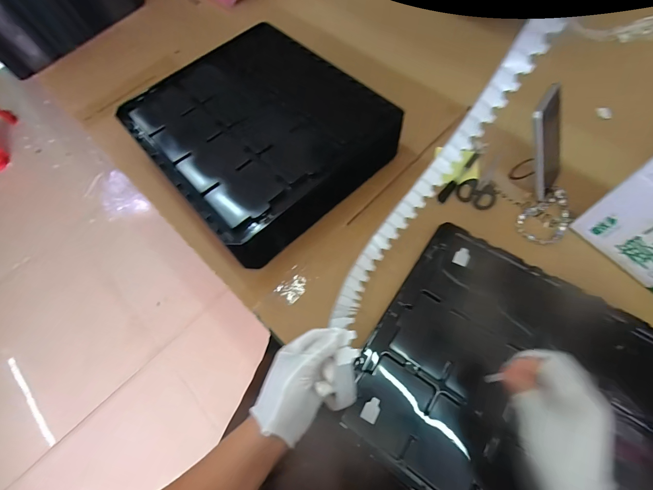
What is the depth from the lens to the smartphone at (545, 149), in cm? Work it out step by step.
Edge pixels: (547, 91), (547, 193)
Real span parallel to the image plane: about 15.4 cm
Apparent span = 193 - 91 = 102 px
Focal length: about 320 px
Distance = focal length * real span / apparent span = 320 * 15.4 / 102 = 48.3 cm
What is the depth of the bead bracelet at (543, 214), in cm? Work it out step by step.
Edge pixels: (552, 188), (552, 244)
Real span parallel to the image plane: about 8.9 cm
Apparent span = 244 - 188 = 56 px
Distance = focal length * real span / apparent span = 320 * 8.9 / 56 = 50.9 cm
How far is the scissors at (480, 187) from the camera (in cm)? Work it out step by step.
Edge pixels: (490, 163), (490, 208)
Real span parallel to the image plane: about 7.9 cm
Apparent span = 208 - 163 = 45 px
Distance = focal length * real span / apparent span = 320 * 7.9 / 45 = 56.2 cm
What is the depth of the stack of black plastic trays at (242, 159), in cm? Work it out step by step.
Edge pixels: (227, 248), (398, 106)
Real span parallel to the image plane: about 40.1 cm
Apparent span = sqrt((398 - 227)^2 + (248 - 106)^2) = 222 px
Distance = focal length * real span / apparent span = 320 * 40.1 / 222 = 57.8 cm
